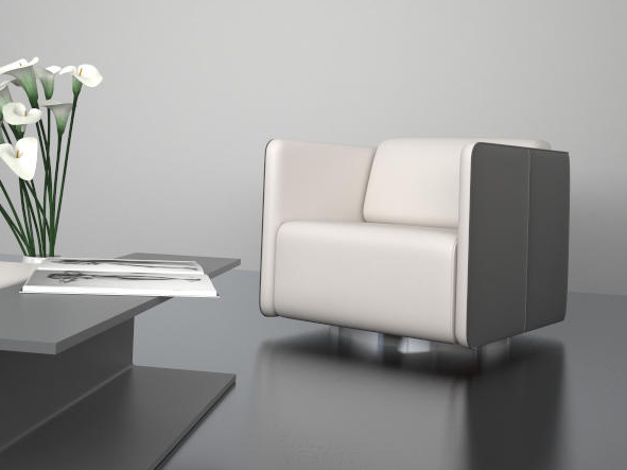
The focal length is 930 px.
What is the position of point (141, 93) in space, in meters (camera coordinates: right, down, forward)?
(-0.97, -0.79, 5.16)

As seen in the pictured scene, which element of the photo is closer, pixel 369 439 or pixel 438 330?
pixel 369 439

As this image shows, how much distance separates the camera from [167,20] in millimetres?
5117

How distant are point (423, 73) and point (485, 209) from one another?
2.21 meters

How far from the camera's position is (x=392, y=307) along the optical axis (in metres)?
2.94

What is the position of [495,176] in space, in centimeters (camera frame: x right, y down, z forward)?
(56, -18, 292)

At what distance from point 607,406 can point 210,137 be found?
3116mm

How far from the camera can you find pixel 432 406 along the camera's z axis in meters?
2.34

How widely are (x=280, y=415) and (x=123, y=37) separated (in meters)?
3.50

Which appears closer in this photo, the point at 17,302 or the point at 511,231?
the point at 17,302

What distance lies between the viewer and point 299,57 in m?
5.02

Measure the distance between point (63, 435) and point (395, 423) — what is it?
74 cm

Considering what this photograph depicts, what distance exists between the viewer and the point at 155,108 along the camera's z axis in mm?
5158

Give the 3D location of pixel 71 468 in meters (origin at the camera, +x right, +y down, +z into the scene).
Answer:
(-0.42, 0.41, 1.66)

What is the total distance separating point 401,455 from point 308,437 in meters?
0.20

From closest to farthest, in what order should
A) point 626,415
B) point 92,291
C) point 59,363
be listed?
1. point 92,291
2. point 59,363
3. point 626,415

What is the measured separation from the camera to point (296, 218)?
3.28m

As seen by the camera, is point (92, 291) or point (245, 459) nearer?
point (92, 291)

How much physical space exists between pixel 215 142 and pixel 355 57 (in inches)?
35.3

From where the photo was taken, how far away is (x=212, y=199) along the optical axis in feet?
16.9

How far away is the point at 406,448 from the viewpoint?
6.49 feet

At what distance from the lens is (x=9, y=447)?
1750mm

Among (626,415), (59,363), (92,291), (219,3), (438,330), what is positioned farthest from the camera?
(219,3)
